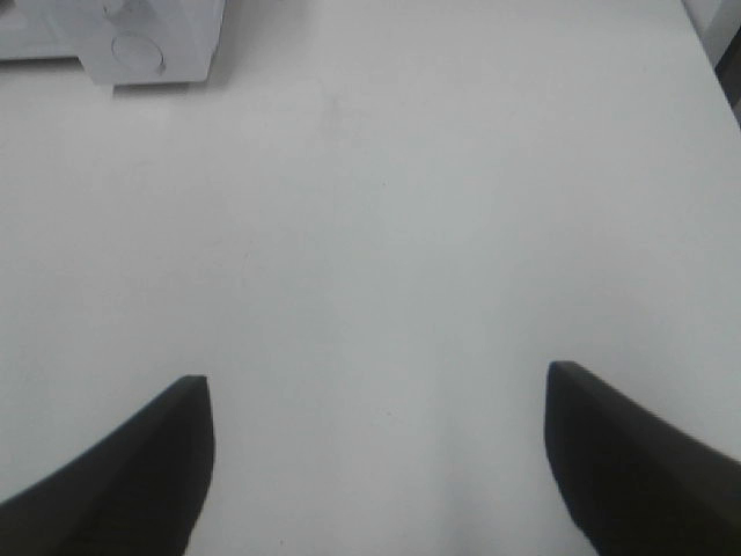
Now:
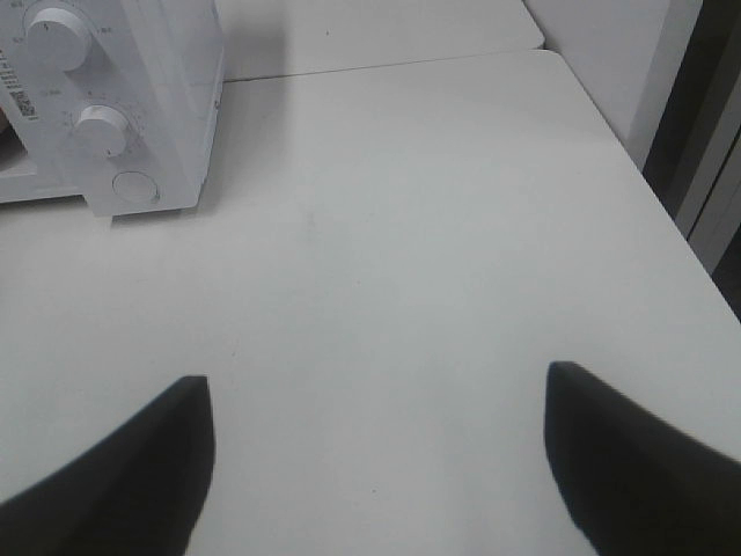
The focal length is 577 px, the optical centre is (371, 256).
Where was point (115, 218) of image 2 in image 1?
[116, 88]
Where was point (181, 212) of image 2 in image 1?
[189, 86]
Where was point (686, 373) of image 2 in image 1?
[737, 312]
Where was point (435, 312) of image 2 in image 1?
[468, 223]
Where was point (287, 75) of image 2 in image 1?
out of view
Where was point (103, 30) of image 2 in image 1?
out of view
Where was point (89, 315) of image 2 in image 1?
[90, 198]
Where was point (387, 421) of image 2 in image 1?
[408, 339]
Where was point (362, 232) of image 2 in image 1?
[392, 124]
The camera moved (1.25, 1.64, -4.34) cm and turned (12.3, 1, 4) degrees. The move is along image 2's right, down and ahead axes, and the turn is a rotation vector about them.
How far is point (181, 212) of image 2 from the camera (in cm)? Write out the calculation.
In image 1: (189, 86)
Lens distortion: small
Without the rotation = (189, 86) rotated by (-12.3, -1, -4) degrees = (178, 227)
Parallax in y = 227 − 212 = 15 px
Pixels from centre = 227 − 256 = -29 px
Depth = (focal length × move down − pixels from centre × move ahead) / parallax = (577 × 1.64 − (-29) × (-4.34)) / 15 = (946.28 − 125.86) / 15 = 820.42 / 15 = 54.7 cm
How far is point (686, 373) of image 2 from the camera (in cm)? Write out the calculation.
In image 1: (737, 312)
Lens distortion: small
Without the rotation = (737, 312) rotated by (-12.3, -1, -4) degrees = (745, 413)
Parallax in x = 745 − 686 = 59 px
Pixels from centre = 745 − 371 = 374 px
Depth = (focal length × move right − pixels from centre × move ahead) / parallax = (577 × 1.25 − 374 × (-4.34)) / 59 = (721.25 − (-1623.16)) / 59 = 2344.41 / 59 = 39.7 cm
